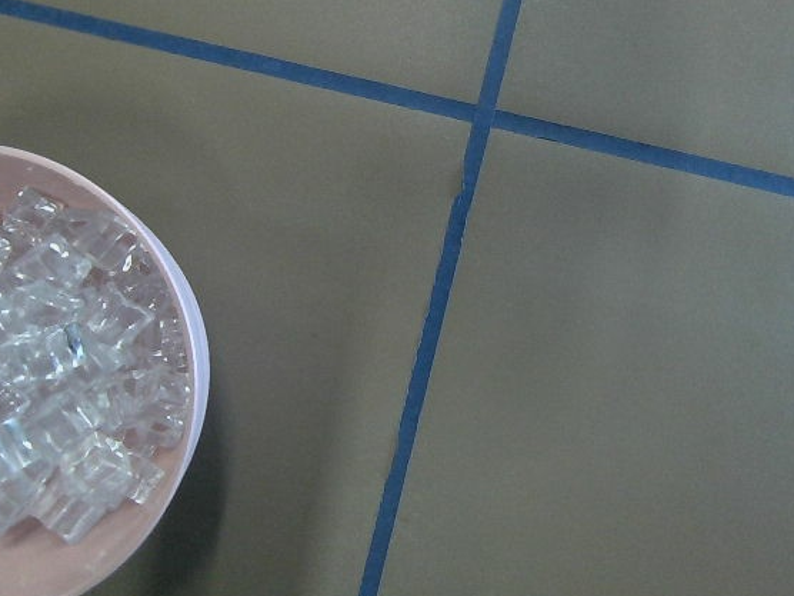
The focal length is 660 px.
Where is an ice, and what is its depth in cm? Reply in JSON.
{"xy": [73, 389], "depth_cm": 31.8}
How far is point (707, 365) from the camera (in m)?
0.36
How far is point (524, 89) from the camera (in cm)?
36.5
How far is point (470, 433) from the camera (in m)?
0.36
